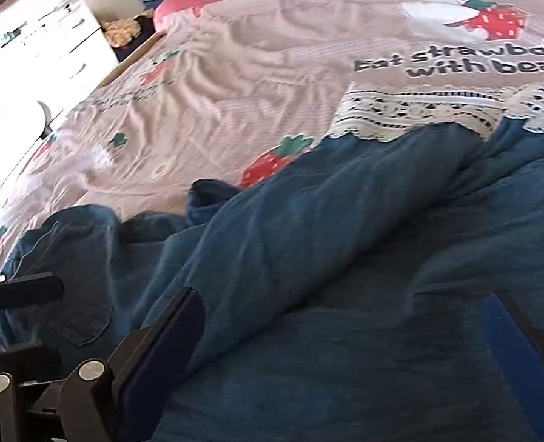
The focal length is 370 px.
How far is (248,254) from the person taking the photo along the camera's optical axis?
0.618ft

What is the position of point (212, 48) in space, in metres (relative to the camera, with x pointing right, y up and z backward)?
(-0.112, 0.290, -0.586)

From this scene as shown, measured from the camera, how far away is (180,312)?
4.00 inches

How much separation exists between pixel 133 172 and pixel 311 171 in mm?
279

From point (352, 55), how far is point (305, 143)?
142mm

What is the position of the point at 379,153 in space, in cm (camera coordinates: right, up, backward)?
(6.2, 3.9, -20.6)

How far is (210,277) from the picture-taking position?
190 millimetres

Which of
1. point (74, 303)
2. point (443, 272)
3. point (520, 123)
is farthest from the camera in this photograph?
point (74, 303)

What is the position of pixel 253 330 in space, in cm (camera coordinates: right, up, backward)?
(-1.0, -5.4, -18.0)

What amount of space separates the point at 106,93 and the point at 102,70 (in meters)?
1.081

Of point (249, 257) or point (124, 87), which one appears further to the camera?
point (124, 87)

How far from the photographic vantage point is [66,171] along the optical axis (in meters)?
0.512

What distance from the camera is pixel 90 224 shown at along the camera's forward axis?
307 mm

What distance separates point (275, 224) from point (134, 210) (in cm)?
21.0

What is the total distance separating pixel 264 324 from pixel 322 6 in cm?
50.1

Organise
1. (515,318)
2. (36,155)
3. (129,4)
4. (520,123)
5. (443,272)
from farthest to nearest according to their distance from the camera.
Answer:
(129,4), (36,155), (520,123), (443,272), (515,318)

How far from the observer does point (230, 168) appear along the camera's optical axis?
32.7cm

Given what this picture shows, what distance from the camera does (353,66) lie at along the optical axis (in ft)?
1.136

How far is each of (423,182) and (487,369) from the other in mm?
97

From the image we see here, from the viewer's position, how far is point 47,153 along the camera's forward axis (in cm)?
62.2

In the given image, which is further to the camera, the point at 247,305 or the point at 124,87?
the point at 124,87

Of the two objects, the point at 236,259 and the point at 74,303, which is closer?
the point at 236,259

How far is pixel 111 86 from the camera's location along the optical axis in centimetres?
77.4
